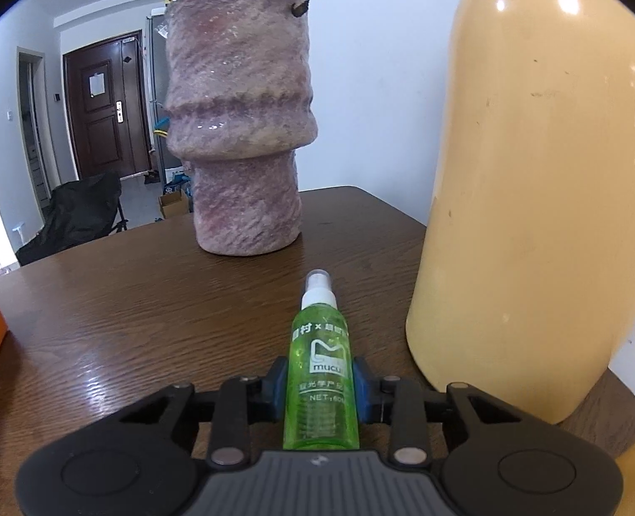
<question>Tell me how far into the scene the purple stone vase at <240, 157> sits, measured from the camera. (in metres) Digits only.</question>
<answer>0.221</answer>
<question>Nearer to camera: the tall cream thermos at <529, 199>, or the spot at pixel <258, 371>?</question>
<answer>tall cream thermos at <529, 199></answer>
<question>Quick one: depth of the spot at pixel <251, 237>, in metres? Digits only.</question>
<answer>0.265</answer>
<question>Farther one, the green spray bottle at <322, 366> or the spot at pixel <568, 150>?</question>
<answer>green spray bottle at <322, 366></answer>
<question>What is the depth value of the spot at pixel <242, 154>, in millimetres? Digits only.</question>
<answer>219</answer>
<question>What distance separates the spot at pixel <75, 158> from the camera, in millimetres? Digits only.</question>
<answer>3204</answer>
